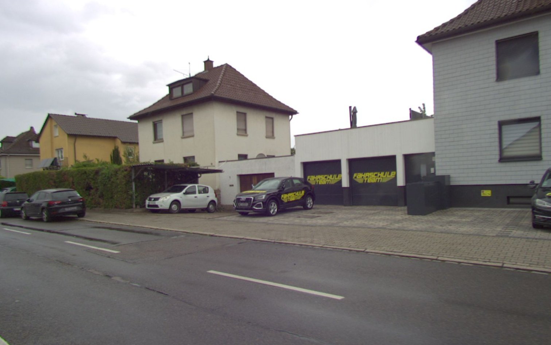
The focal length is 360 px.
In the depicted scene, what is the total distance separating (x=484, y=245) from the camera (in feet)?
24.7

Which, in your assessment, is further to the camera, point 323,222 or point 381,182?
point 381,182

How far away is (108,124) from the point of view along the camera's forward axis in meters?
45.6

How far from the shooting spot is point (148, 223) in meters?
14.4

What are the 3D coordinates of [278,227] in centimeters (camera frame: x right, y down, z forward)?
(8, 173, 1171)

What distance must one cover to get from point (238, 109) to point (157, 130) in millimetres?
8653

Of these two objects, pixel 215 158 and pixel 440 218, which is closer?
pixel 440 218

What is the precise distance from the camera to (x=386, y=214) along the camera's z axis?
1347 centimetres

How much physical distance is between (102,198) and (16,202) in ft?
15.3

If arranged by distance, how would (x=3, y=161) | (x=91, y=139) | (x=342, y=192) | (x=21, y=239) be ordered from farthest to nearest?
(x=3, y=161), (x=91, y=139), (x=342, y=192), (x=21, y=239)

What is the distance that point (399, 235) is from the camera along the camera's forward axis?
9.11 meters

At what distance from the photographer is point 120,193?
18599 millimetres

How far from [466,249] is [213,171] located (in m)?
15.3

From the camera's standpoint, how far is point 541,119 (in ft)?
41.9

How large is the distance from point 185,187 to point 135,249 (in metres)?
4.07

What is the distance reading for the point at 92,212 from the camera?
20652 mm

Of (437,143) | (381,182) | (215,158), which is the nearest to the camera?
(437,143)

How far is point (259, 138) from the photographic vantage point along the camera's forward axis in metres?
26.3

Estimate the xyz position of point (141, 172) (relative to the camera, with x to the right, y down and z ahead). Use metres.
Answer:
(-6.70, 0.00, 18.15)

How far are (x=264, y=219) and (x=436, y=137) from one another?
7.48 metres

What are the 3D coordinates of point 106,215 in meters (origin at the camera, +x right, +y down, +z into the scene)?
(-8.81, 2.16, 18.77)

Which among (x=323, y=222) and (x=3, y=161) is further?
(x=3, y=161)

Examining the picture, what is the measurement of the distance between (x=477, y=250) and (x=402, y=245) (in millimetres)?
1445
